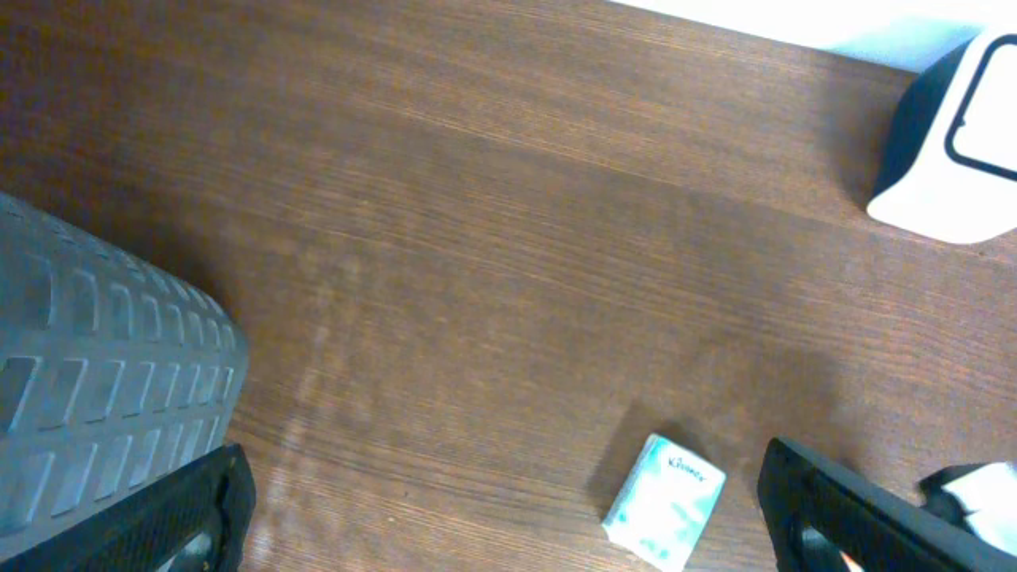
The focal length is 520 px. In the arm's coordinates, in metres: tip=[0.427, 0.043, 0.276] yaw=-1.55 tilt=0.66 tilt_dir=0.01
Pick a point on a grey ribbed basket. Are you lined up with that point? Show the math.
Grey ribbed basket: at (124, 347)
Going straight down, the gripper lands at: (504, 412)
Offset right in the picture ~ -0.166 m
Offset up in the picture ~ 0.032 m
Picture right, in the arm's axes = (cos(yaw), sin(yaw)) = (cos(-1.55), sin(-1.55)) = (0.021, -1.000)
Picture up, in the arm's axes = (-sin(yaw), cos(yaw)) = (1.000, 0.021)
Move = offset right * picture right + offset up * picture up = -0.166 * (0.021, -1.000) + 0.032 * (1.000, 0.021) = (0.029, 0.167) m
New position = tip + move = (0.427, 0.043) + (0.029, 0.167) = (0.456, 0.210) m
Length of the move = sqrt(0.029**2 + 0.167**2) = 0.169 m
Lined up (within 0.02 m)? 0.169 >= 0.02, so no
